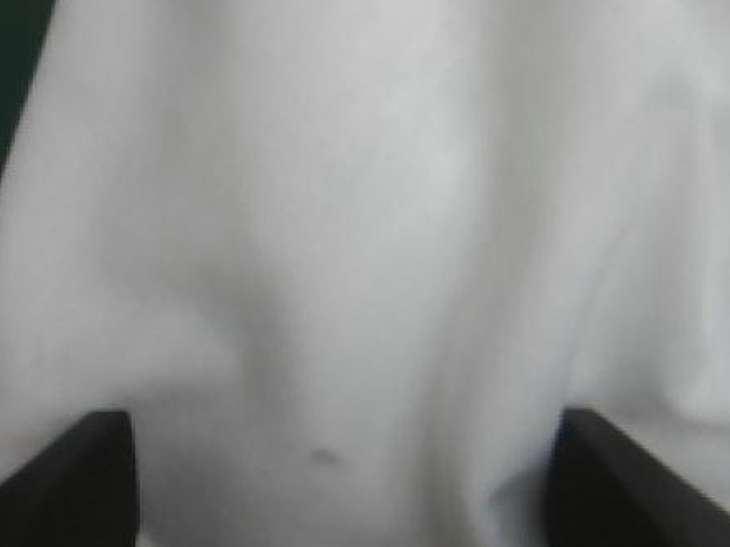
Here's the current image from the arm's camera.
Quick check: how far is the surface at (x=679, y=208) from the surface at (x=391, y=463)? 5.6 centimetres
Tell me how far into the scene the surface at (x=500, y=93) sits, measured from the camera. 11.8 centimetres
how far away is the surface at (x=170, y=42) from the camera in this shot 11.8 centimetres
